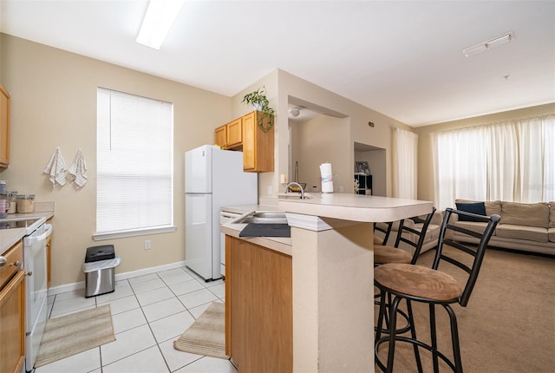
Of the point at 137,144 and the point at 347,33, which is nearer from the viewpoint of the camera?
the point at 347,33

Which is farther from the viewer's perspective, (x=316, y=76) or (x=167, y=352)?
(x=316, y=76)

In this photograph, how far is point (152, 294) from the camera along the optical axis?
2529 mm

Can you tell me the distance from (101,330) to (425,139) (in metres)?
7.24

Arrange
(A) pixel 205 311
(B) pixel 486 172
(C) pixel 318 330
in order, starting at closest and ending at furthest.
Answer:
(C) pixel 318 330 → (A) pixel 205 311 → (B) pixel 486 172

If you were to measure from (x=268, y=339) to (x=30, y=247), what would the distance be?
65.5 inches

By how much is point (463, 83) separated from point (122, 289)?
224 inches

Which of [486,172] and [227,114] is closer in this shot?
[227,114]

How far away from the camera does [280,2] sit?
2.00 meters

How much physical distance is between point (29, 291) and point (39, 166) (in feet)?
5.56

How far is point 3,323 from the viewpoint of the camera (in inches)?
42.6

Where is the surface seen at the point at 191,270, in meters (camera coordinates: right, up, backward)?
(-1.25, -1.21, -3.25)

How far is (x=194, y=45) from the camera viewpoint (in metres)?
2.59

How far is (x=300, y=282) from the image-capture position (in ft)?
2.89

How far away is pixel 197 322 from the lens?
6.57ft

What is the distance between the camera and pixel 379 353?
5.35ft

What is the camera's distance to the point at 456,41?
2576 millimetres

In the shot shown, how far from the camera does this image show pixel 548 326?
6.32 ft

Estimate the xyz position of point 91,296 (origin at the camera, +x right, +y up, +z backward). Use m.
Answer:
(-2.05, -1.21, -2.47)

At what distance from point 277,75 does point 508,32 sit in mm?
2604

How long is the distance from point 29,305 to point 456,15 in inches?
165

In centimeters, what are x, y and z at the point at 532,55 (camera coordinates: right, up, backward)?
(323, 166, -283)

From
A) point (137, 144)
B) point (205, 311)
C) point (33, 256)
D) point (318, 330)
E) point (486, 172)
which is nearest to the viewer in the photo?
point (318, 330)
